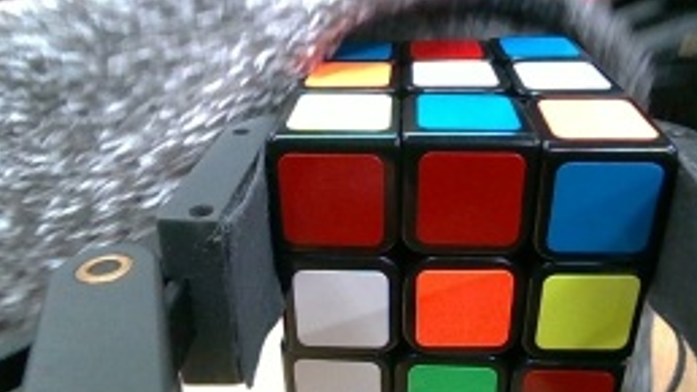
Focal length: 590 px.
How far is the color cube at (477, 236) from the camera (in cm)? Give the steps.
True size ≈ 5.6 cm
Opposite edges: (276, 236), (660, 236)
Size in the image = 660 − 276 = 384 px
Distance = focal length × true size / size in the image = 590 × 5.6 / 384 = 8.6 cm
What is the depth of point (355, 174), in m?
0.08
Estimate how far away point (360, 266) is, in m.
0.09
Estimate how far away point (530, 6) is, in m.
0.15
